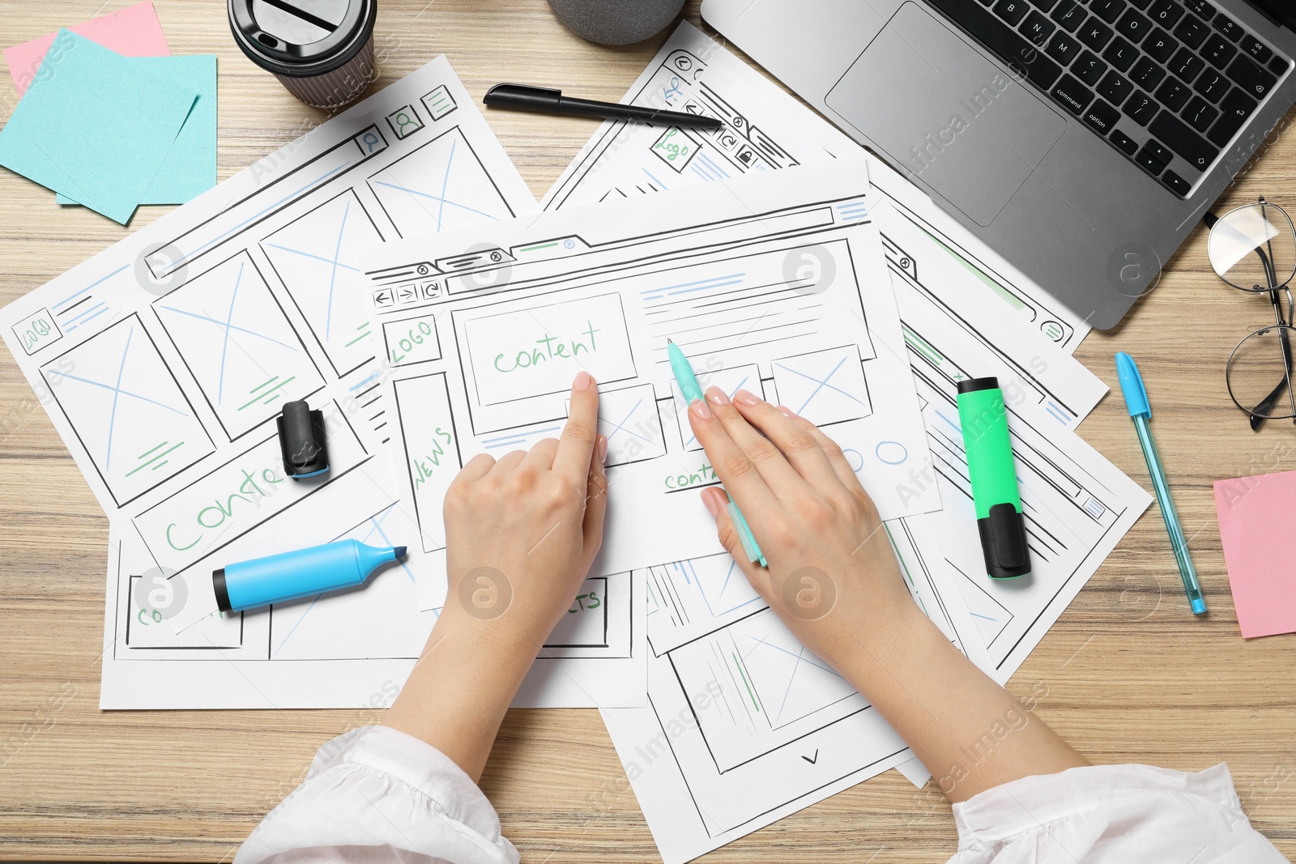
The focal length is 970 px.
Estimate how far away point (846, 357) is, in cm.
54.5
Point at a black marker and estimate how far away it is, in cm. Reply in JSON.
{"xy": [589, 108], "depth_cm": 54.8}
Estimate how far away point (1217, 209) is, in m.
0.550
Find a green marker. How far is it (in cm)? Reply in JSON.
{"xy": [690, 399], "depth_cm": 53.3}
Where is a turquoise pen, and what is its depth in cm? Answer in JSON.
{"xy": [1157, 473], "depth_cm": 53.9}
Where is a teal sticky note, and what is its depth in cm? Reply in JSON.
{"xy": [192, 135], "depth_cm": 54.9}
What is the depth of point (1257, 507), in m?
0.539
